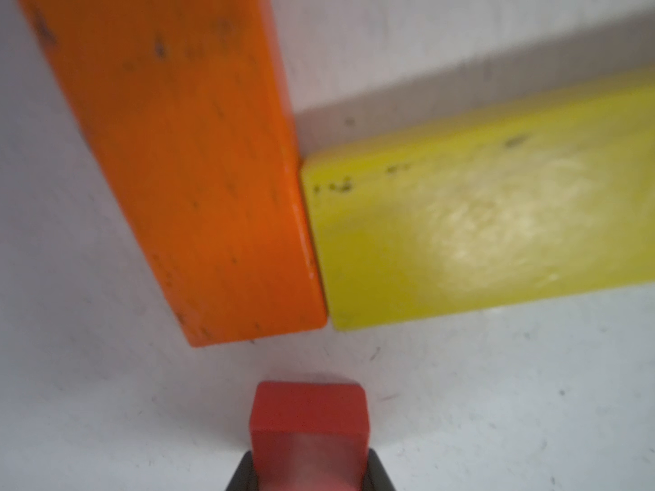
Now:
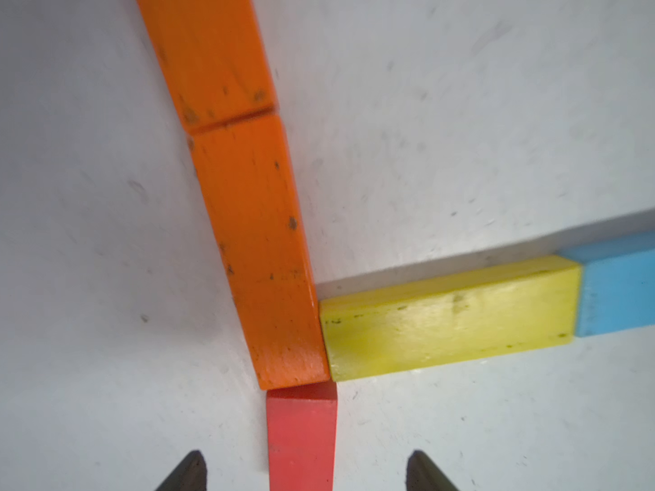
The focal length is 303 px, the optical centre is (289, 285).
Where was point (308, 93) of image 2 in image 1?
out of view
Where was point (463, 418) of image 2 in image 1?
[564, 392]
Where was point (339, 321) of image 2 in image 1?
[347, 186]
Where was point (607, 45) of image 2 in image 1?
out of view
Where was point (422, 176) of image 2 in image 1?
out of view
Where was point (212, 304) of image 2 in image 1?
[84, 175]
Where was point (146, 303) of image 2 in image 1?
out of view
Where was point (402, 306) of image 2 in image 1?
[518, 137]
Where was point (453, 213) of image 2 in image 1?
out of view
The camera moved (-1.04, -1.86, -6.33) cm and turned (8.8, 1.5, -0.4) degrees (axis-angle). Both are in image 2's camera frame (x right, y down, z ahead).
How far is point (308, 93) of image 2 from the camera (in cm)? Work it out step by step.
Match in image 1: out of view, so can't triangulate
Depth by eye ≈ 9.4 cm
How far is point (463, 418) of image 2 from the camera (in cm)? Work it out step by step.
Match in image 1: (564, 392)
Lens distortion: small, but non-square pixels can throw off triangulation
Depth by eye ≈ 13.8 cm
